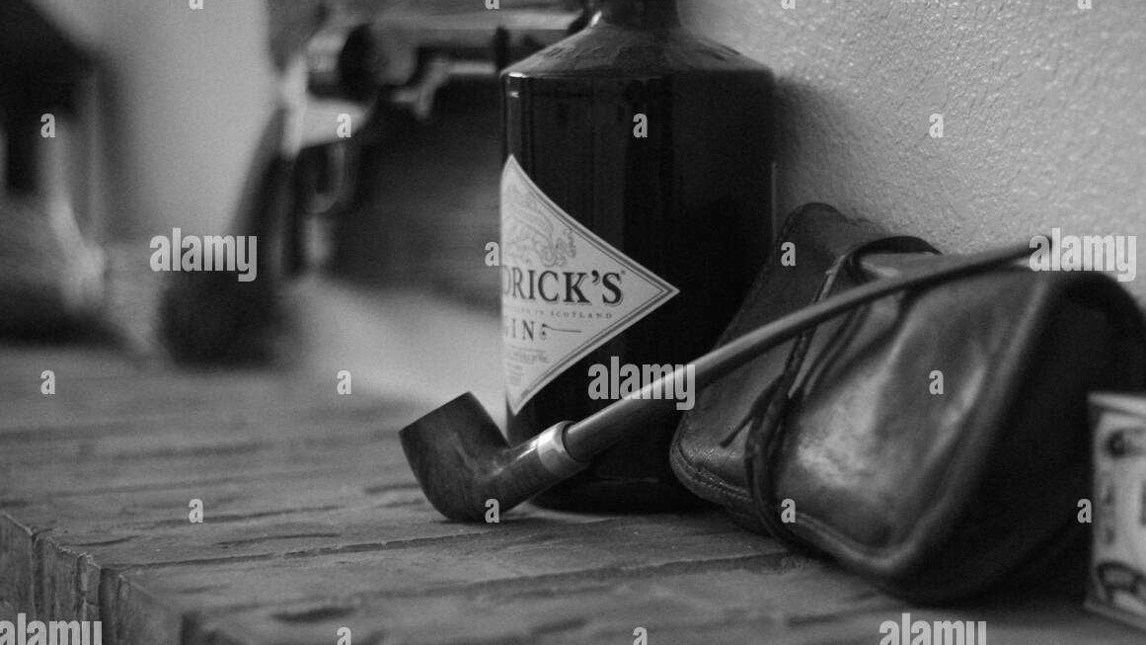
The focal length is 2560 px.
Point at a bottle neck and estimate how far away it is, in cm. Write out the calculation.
Pixel: (636, 5)
Endpoints: (593, 3), (676, 8)
Size in the image = √((676 − 593)² + (8 − 3)²) = 83 px
Physical size ≈ 2.8 cm
Depth = focal length × physical size ÷ size in the image = 2560 × 2.8 ÷ 83 = 86.4 cm
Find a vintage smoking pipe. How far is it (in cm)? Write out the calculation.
Pixel: (565, 449)
Endpoints: (421, 486), (1022, 244)
Size in the image = √((1022 − 421)² + (486 − 244)²) = 648 px
Physical size ≈ 21.0 cm
Depth = focal length × physical size ÷ size in the image = 2560 × 21.0 ÷ 648 = 83.0 cm
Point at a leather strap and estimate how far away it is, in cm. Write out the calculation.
Pixel: (791, 385)
Endpoints: (755, 509), (888, 236)
Size in the image = √((888 − 755)² + (509 − 236)²) = 304 px
Physical size ≈ 9.3 cm
Depth = focal length × physical size ÷ size in the image = 2560 × 9.3 ÷ 304 = 78.3 cm
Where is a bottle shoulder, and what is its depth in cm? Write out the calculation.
Pixel: (634, 54)
Endpoints: (505, 69), (768, 67)
Size in the image = √((768 − 505)² + (69 − 67)²) = 263 px
Physical size ≈ 8.7 cm
Depth = focal length × physical size ÷ size in the image = 2560 × 8.7 ÷ 263 = 84.7 cm
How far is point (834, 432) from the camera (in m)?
0.76
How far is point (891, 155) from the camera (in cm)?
85.4
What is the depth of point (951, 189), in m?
0.83
